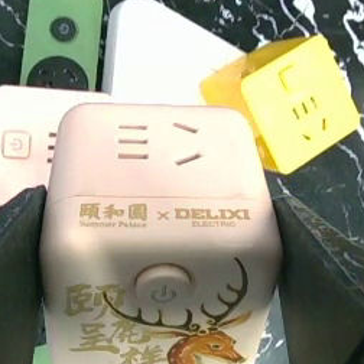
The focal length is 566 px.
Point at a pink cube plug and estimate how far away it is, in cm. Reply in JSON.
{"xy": [159, 211], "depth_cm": 12.8}
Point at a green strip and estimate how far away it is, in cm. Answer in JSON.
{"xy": [59, 36], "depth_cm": 34.7}
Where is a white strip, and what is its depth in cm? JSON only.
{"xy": [150, 42], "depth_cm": 34.2}
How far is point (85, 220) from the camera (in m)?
0.125
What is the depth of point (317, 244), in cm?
11.4
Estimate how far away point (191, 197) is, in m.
0.132
